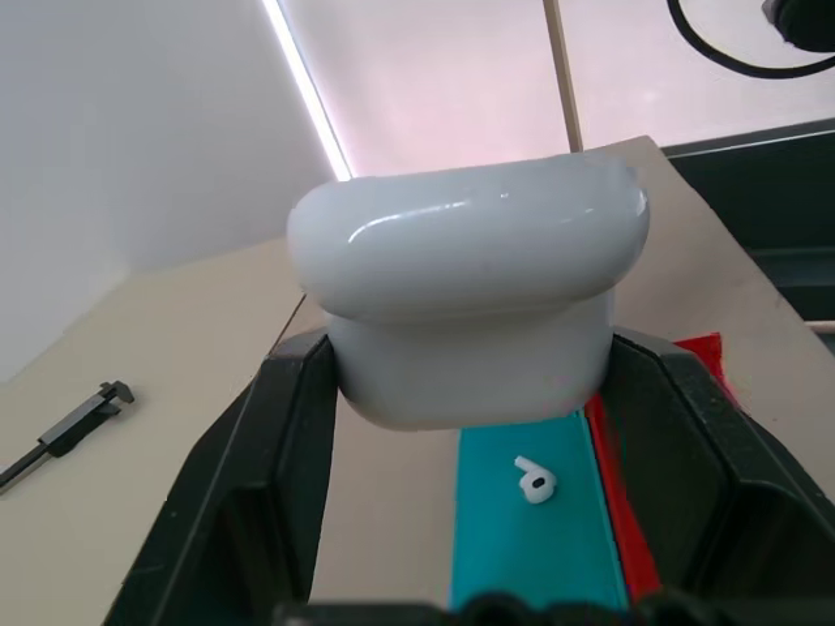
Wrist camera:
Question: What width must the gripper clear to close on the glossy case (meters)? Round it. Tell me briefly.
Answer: My estimate is 0.04 m.

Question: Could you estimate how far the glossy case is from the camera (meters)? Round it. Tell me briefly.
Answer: It's about 0.07 m away.

